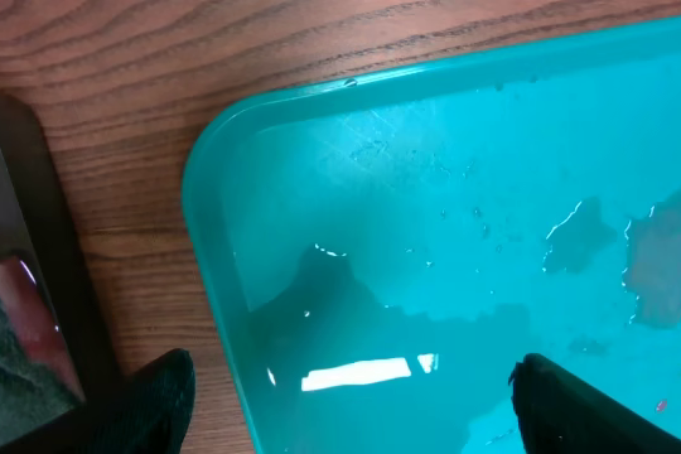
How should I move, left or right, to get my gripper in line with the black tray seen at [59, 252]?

Left.

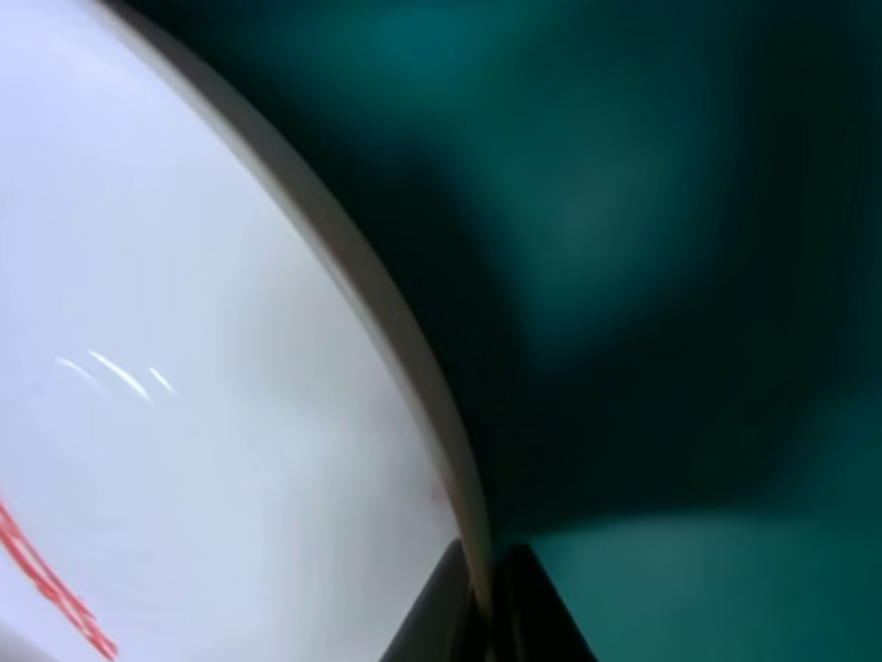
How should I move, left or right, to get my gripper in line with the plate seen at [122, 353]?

Left.

